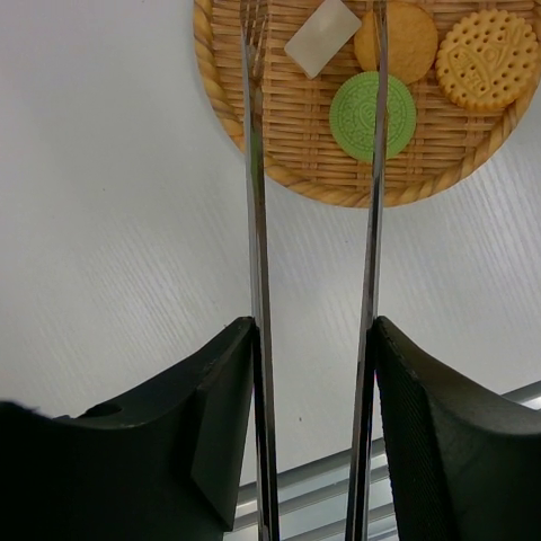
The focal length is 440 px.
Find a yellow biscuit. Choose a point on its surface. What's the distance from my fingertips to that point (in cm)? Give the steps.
Where the fingertips would meet: at (311, 328), depth: about 14.9 cm
Yellow biscuit: at (487, 59), depth: about 21.4 cm
Forward = object depth - fingertip depth = 21.4 - 14.9 = 6.5 cm
Right of the fingertips: about 8.7 cm
Down from the fingertips: about -12.3 cm
Distance = sqrt(forward^2 + right^2 + down^2) = sqrt(6.5^2 + 8.7^2 + (-12.3)^2) = 16.4 cm
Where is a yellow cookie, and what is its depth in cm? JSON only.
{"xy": [411, 28], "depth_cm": 22.1}
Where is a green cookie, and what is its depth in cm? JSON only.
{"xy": [352, 118], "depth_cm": 22.6}
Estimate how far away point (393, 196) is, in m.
0.23
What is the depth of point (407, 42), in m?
0.22
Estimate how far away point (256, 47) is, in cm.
22.6
